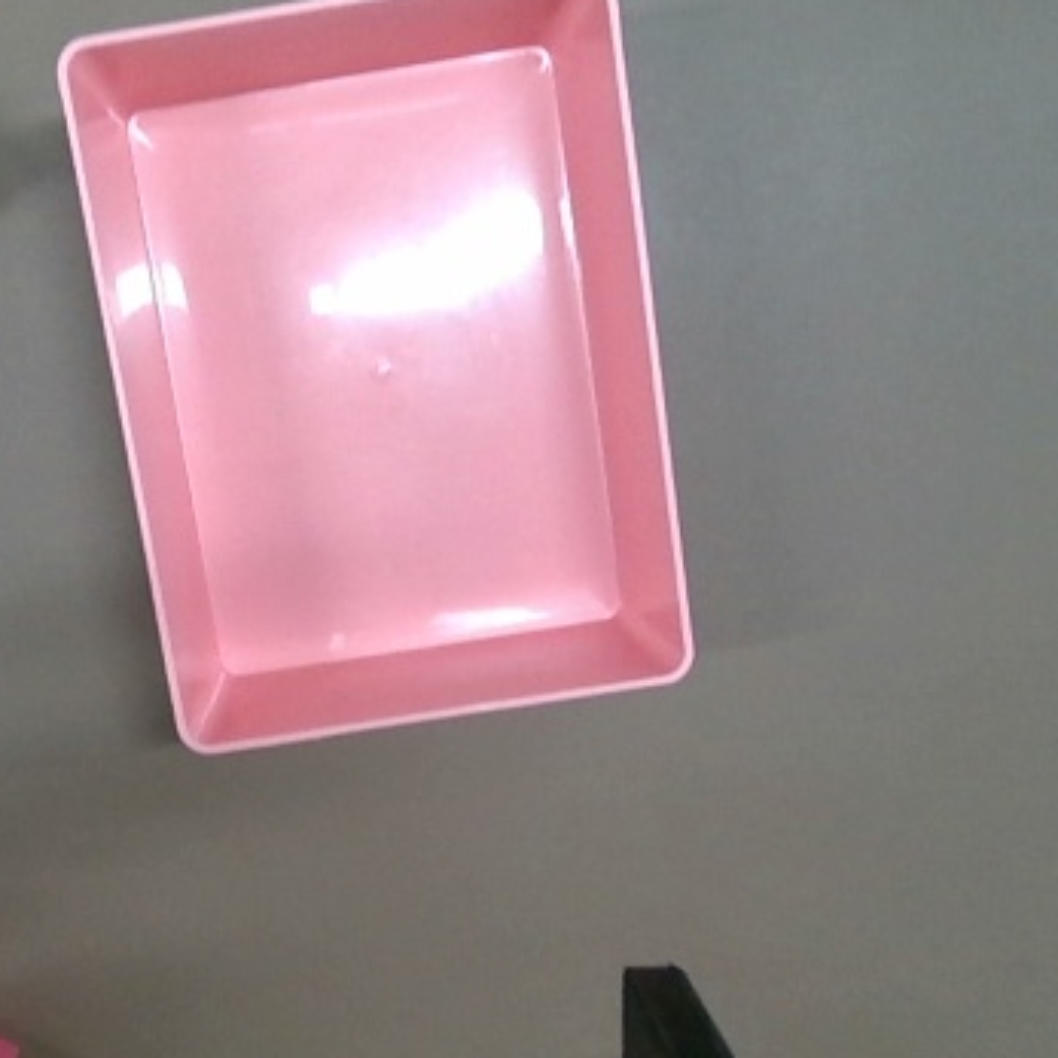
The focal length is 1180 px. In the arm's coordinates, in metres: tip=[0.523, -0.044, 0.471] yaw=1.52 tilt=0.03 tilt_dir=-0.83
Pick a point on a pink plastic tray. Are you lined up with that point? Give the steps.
Pink plastic tray: pixel (638, 370)
Going straight down, the gripper lands at: (346, 545)
Error right in the picture ≈ 0.136 m
Error up in the picture ≈ 0.089 m
Picture right, in the arm's axes = (cos(yaw), sin(yaw)) = (cos(1.52), sin(1.52)) = (0.051, 0.999)
Picture up, in the arm's axes = (-sin(yaw), cos(yaw)) = (-0.999, 0.051)
Move = error right × picture right + error up × picture up = 0.136 × (0.051, 0.999) + 0.089 × (-0.999, 0.051) = (-0.082, 0.140) m
Target = tip + move = (0.523, -0.044) + (-0.082, 0.140) = (0.441, 0.096) m
Length of the move = √((-0.082)² + 0.140²) = 0.162 m
Lined up (within 0.02 m)? 0.162 ≥ 0.02, so no
